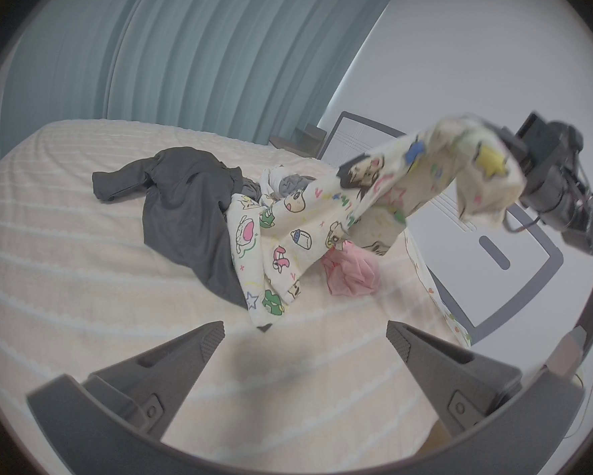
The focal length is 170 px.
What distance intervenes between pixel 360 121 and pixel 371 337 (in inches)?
47.01

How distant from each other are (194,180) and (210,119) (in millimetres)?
1172

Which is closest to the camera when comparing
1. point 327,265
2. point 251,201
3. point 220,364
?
point 220,364

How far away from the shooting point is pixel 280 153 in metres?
0.884

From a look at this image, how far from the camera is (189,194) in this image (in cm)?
27.6

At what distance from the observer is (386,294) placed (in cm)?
40.4

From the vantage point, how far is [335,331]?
28.1 centimetres

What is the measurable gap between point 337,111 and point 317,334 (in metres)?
1.510

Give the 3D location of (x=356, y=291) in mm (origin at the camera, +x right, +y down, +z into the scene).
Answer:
(137, 125, 373)

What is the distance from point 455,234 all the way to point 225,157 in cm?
98.1

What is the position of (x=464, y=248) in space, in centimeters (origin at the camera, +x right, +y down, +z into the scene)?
(63.4, 4.4, 48.2)

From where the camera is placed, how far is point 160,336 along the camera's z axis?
0.169m

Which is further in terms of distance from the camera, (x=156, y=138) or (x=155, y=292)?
(x=156, y=138)

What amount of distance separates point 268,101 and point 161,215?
1.373 m

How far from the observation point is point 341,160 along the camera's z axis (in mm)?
1098

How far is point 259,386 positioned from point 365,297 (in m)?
0.290

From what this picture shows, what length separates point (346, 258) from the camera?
39.6cm

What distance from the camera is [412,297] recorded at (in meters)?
0.439

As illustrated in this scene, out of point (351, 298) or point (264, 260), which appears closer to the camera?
point (264, 260)

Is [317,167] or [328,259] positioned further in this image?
[317,167]

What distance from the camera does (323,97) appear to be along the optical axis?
4.080ft

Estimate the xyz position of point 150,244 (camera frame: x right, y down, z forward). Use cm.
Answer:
(-25.5, 1.2, 25.0)

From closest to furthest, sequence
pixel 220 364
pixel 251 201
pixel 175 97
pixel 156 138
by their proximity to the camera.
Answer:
pixel 220 364 < pixel 251 201 < pixel 156 138 < pixel 175 97
